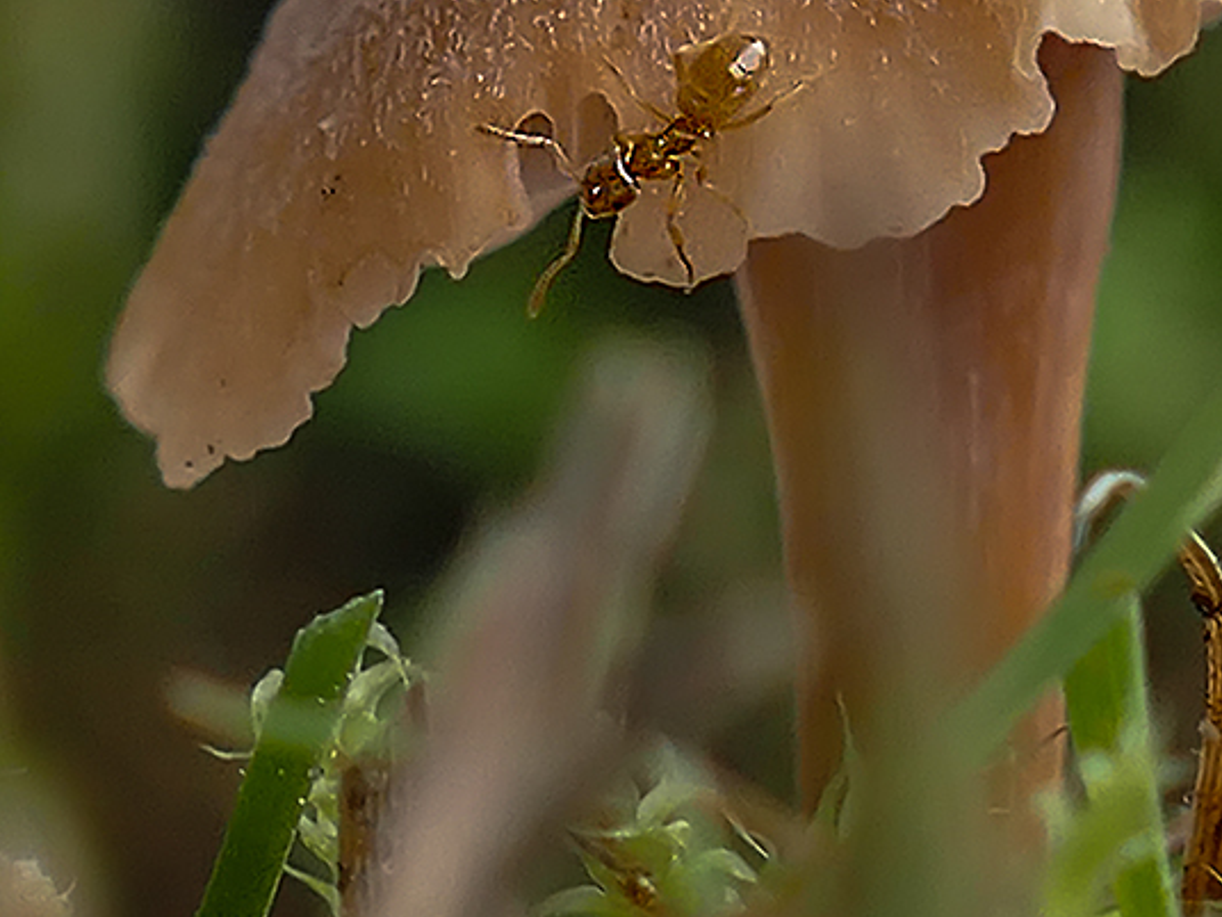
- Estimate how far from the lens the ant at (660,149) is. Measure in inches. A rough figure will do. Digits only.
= 2
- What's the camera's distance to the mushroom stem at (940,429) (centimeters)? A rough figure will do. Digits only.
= 7
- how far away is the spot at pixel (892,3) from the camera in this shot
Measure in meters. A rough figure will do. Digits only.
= 0.06
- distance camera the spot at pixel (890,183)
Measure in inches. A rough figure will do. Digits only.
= 2
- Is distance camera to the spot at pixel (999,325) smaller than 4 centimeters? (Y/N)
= N
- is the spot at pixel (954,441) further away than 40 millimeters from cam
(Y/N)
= Y
